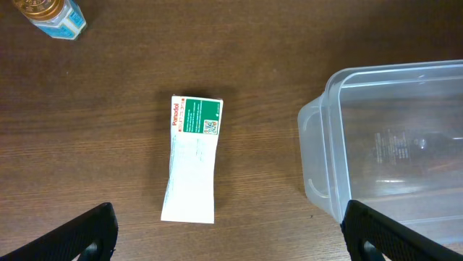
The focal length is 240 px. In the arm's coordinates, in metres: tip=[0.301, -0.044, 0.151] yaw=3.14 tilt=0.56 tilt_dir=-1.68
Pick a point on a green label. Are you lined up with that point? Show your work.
Green label: at (201, 109)
Spot straight below the gripper: (221, 177)
Error right in the image ≈ -0.021 m
Error up in the image ≈ 0.069 m
Image right, in the arm's axes = (cos(yaw), sin(yaw)) = (cos(3.14), sin(3.14)) = (-1.000, 0.002)
Image up, in the arm's axes = (-sin(yaw), cos(yaw)) = (-0.002, -1.000)
Move = error right × image right + error up × image up = -0.021 × (-1.000, 0.002) + 0.069 × (-0.002, -1.000) = (0.021, -0.069) m
New position = tip + move = (0.301, -0.044) + (0.021, -0.069) = (0.322, -0.113) m
Distance to move = √(0.021² + (-0.069)²) = 0.072 m
Lined up (within 0.02 m)? 0.072 ≥ 0.02, so no
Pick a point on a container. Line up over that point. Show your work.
Container: at (381, 123)
Spot straight below the gripper: (221, 177)
Error right in the image ≈ 0.188 m
Error up in the image ≈ 0.063 m
Image right, in the arm's axes = (cos(yaw), sin(yaw)) = (cos(3.14), sin(3.14)) = (-1.000, 0.002)
Image up, in the arm's axes = (-sin(yaw), cos(yaw)) = (-0.002, -1.000)
Move = error right × image right + error up × image up = 0.188 × (-1.000, 0.002) + 0.063 × (-0.002, -1.000) = (-0.188, -0.063) m
New position = tip + move = (0.301, -0.044) + (-0.188, -0.063) = (0.113, -0.107) m
Distance to move = √((-0.188)² + (-0.063)²) = 0.198 m
Already lined up (within 0.02 m)? 0.198 ≥ 0.02, so no
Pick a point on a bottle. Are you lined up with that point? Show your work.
Bottle: at (55, 15)
Spot straight below the gripper: (221, 177)
Error right in the image ≈ -0.157 m
Error up in the image ≈ 0.152 m
Image right, in the arm's axes = (cos(yaw), sin(yaw)) = (cos(3.14), sin(3.14)) = (-1.000, 0.002)
Image up, in the arm's axes = (-sin(yaw), cos(yaw)) = (-0.002, -1.000)
Move = error right × image right + error up × image up = -0.157 × (-1.000, 0.002) + 0.152 × (-0.002, -1.000) = (0.157, -0.152) m
New position = tip + move = (0.301, -0.044) + (0.157, -0.152) = (0.458, -0.196) m
Distance to move = √(0.157² + (-0.152)²) = 0.219 m
Lined up (within 0.02 m)? 0.219 ≥ 0.02, so no
